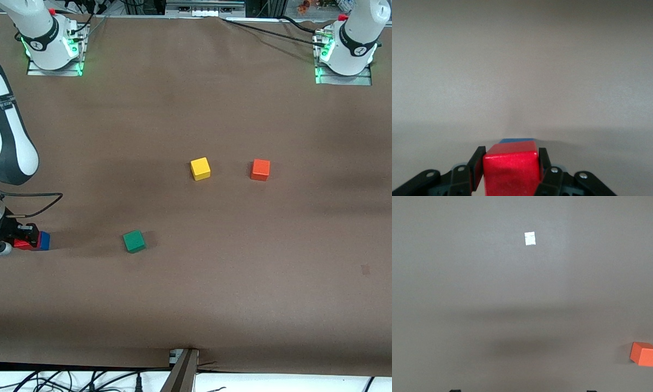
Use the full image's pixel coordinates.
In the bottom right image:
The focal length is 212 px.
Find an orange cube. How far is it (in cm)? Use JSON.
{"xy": [645, 354], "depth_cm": 54.0}
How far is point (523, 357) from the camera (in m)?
0.57
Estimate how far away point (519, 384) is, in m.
0.59
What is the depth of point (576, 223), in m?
0.51
